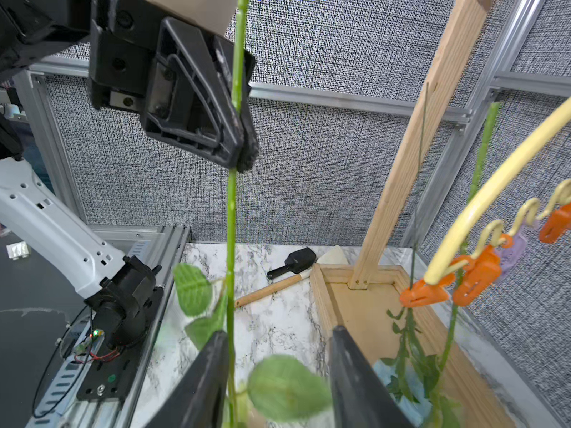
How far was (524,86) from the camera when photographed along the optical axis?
511mm

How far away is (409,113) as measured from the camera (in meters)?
0.60

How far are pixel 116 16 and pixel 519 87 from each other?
72.5 centimetres

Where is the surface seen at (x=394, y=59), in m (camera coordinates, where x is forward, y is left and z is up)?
(0.565, -0.257, 0.342)

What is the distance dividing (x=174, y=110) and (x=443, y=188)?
0.76 metres

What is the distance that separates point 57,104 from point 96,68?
0.59 meters

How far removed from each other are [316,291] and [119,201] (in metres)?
0.58

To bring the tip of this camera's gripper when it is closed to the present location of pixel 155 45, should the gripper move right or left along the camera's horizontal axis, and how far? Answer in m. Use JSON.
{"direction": "left", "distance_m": 0.070}

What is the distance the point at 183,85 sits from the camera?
13.9 cm

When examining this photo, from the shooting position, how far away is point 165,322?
47.6 centimetres

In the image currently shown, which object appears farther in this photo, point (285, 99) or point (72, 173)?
point (72, 173)

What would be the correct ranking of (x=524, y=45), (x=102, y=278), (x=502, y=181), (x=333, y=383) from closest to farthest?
(x=333, y=383), (x=502, y=181), (x=102, y=278), (x=524, y=45)

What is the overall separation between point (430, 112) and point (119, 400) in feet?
2.13

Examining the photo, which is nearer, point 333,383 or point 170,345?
point 333,383

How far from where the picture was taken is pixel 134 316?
0.38m

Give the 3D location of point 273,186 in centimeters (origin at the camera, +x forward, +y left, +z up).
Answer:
(68.7, 3.5, 7.6)

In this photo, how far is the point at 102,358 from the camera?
391mm

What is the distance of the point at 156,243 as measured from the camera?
2.137 feet

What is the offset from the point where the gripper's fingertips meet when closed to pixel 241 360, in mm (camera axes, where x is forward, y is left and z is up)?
(342, 79, -199)

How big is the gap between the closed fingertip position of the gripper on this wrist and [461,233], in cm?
16.0

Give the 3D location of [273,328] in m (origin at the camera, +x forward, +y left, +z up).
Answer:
(0.500, 0.026, -0.220)

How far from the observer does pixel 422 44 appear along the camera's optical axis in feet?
1.83

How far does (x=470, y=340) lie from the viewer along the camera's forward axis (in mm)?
555

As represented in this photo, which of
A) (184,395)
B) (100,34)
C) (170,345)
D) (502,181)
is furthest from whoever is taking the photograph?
(170,345)

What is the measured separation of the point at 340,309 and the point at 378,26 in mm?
602

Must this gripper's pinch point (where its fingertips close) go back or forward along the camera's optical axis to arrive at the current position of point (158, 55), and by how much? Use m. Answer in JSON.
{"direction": "forward", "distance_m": 0.032}

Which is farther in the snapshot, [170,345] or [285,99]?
[285,99]
